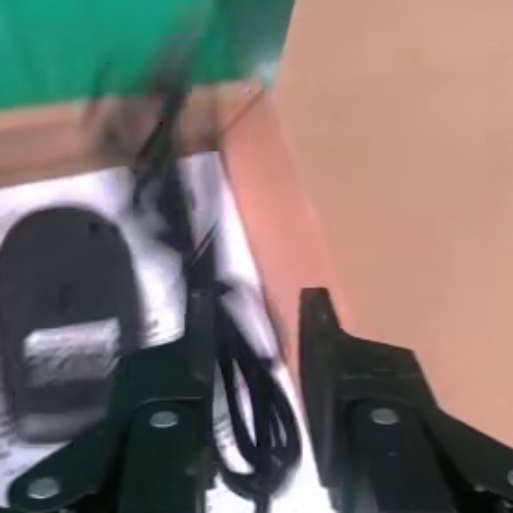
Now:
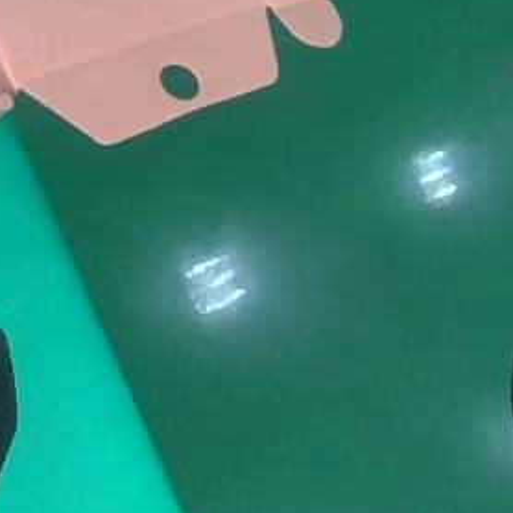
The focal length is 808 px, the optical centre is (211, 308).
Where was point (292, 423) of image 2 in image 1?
out of view
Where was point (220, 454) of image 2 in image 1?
out of view
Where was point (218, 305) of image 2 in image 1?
out of view
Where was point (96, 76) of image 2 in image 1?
out of view
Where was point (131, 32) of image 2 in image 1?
out of view
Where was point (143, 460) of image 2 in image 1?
out of view
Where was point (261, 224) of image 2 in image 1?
out of view
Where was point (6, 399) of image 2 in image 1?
on the gripper
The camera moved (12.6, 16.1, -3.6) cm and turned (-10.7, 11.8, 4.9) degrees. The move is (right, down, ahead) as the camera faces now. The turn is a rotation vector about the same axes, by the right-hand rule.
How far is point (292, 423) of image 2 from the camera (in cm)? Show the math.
Match in image 1: out of view, so can't triangulate
Depth ~ 54.3 cm
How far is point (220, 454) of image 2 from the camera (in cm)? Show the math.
Match in image 1: out of view, so can't triangulate
Depth ~ 50.5 cm
